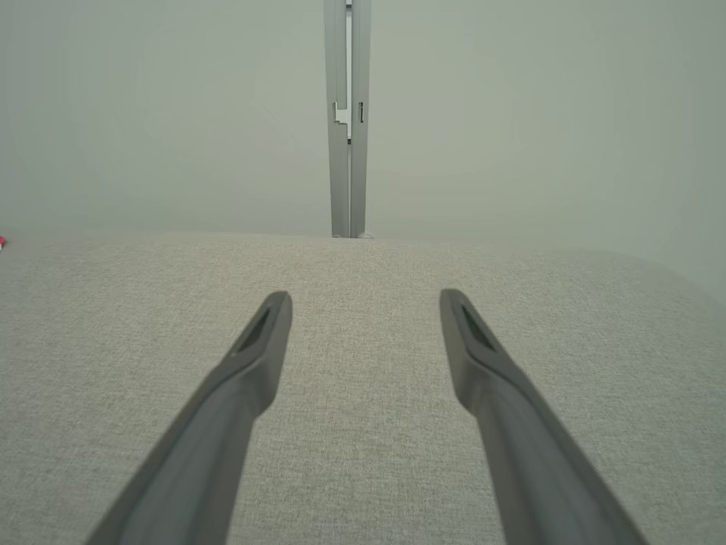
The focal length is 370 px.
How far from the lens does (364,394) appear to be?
0.252 meters

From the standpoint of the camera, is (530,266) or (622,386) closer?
(622,386)

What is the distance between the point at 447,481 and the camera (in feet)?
0.678

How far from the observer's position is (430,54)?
1.931 feet

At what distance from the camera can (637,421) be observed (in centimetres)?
24.4

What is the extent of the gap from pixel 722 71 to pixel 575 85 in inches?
9.12

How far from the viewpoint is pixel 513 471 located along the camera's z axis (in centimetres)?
6.5

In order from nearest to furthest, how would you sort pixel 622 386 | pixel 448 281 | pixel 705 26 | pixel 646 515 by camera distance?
pixel 646 515 < pixel 622 386 < pixel 448 281 < pixel 705 26

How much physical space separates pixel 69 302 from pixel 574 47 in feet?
2.459

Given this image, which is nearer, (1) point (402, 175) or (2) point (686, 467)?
(2) point (686, 467)

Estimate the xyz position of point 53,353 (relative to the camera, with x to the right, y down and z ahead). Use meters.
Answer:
(-0.240, 0.063, 0.275)

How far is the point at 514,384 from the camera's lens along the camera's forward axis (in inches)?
3.05

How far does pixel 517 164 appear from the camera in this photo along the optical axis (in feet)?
2.207

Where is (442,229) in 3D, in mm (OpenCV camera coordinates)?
(159, -85, 748)

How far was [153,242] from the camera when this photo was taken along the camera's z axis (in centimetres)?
44.5

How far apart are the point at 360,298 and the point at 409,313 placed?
48 millimetres

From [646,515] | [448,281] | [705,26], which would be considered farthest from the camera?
[705,26]

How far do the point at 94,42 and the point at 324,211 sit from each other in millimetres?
487

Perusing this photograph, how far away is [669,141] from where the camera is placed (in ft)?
2.091

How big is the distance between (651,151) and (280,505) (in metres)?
0.785

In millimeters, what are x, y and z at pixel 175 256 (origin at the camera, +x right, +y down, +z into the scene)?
(-214, -18, 415)

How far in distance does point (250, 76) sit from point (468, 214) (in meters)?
0.464
